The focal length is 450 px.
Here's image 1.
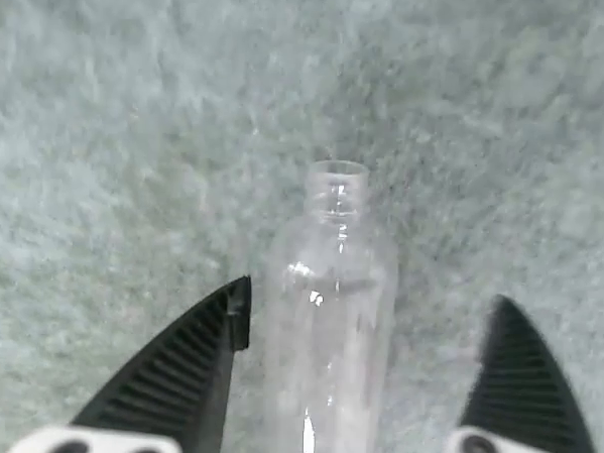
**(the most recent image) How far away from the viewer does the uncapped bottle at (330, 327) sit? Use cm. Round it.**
Roughly 16cm.

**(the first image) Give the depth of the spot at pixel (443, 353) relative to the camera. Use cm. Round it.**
Roughly 18cm.

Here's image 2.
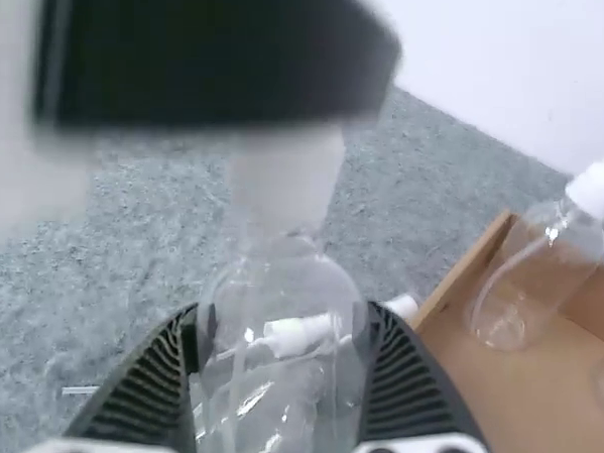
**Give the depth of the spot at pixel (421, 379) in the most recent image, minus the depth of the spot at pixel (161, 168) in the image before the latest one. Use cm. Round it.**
-7cm.

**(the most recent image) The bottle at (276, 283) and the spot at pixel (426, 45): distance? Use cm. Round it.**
Roughly 47cm.

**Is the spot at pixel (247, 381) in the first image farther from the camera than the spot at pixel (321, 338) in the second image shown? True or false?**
True.

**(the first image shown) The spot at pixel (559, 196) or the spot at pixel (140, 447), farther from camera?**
The spot at pixel (559, 196).

